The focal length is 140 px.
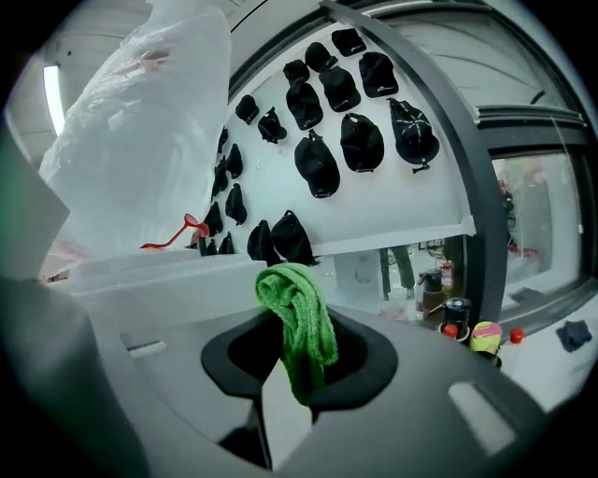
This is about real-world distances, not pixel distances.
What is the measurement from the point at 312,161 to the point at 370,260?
0.42 meters

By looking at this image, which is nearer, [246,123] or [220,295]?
[220,295]

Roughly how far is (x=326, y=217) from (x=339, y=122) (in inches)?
15.05

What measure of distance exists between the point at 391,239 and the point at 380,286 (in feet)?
0.68

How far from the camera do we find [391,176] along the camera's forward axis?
1.261ft

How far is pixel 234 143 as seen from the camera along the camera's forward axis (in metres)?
0.86

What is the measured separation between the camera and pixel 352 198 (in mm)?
468

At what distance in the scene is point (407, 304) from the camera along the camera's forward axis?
44.5cm

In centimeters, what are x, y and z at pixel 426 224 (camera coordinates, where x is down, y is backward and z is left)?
(-3.3, -34.3, -38.2)

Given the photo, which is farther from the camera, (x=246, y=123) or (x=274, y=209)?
(x=246, y=123)

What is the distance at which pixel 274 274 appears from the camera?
9.2 centimetres

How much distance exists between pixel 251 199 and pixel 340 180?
0.52 m

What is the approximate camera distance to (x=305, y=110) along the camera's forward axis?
479mm

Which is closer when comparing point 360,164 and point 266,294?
point 266,294

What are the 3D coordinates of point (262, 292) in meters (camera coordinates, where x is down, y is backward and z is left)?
(0.040, -0.092, 0.027)

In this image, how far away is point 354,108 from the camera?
1.342 feet

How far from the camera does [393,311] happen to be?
0.48 metres

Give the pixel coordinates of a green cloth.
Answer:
(299, 318)
